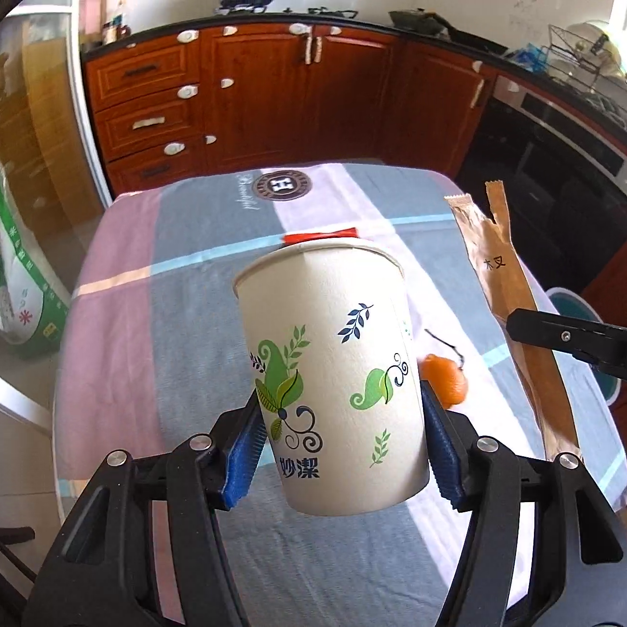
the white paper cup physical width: 5.1 cm
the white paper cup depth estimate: 8.1 cm
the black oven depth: 56.9 cm
